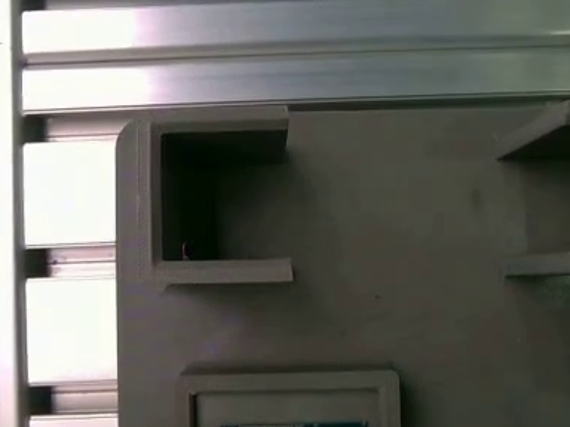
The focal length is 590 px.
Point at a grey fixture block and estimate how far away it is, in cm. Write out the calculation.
Pixel: (214, 399)
Edge pixels: (179, 407), (400, 402)
Size in the image = √((400 - 179)² + (407 - 402)²) = 221 px
Actual size ≈ 5.7 cm
Distance = focal length × actual size / size in the image = 590 × 5.7 / 221 = 15.2 cm
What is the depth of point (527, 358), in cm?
16.3
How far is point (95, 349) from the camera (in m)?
0.171
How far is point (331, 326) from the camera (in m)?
0.164
